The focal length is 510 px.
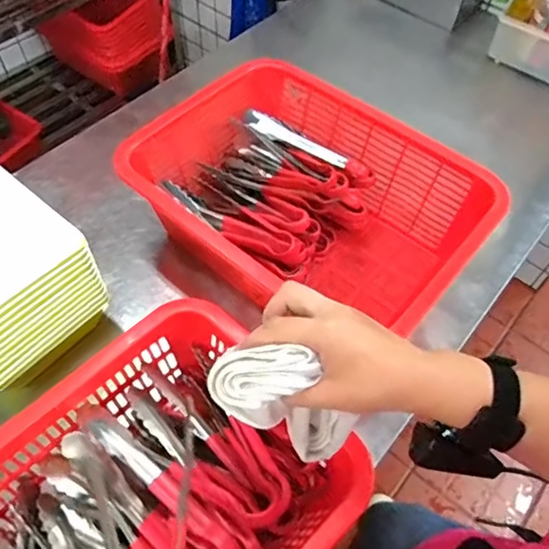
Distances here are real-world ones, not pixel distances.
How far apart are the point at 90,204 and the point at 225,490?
55.7 centimetres

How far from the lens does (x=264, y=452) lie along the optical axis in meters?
0.543

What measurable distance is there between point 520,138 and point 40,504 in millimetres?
1074

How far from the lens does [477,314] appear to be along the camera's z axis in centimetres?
80.1

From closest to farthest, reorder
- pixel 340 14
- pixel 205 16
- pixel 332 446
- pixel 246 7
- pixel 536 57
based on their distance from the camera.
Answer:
pixel 332 446, pixel 536 57, pixel 340 14, pixel 246 7, pixel 205 16

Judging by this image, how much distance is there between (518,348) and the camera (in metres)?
1.614

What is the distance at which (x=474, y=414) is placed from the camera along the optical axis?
1.245ft

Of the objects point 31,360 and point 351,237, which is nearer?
point 31,360

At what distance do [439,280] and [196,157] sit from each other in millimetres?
451

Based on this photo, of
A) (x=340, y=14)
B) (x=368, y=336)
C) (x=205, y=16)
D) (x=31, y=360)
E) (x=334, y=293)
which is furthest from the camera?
(x=205, y=16)

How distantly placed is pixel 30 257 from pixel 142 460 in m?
0.271

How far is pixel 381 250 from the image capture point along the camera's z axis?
0.838 metres

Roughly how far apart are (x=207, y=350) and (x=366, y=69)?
33.08 inches

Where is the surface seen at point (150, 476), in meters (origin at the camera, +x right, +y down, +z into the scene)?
(-0.129, 0.210, 0.532)

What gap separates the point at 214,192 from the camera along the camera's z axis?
809mm

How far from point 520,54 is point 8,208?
103.6 cm

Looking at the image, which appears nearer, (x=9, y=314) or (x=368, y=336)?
(x=368, y=336)

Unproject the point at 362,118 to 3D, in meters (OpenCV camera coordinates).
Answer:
(0.137, -0.244, 0.797)

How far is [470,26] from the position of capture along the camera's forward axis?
44.47 inches

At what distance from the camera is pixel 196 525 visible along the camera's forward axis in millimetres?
502

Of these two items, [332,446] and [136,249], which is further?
[136,249]

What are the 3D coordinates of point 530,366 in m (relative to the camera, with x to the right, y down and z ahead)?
(0.812, 0.293, 1.619)

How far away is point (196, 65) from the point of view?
1.103 meters
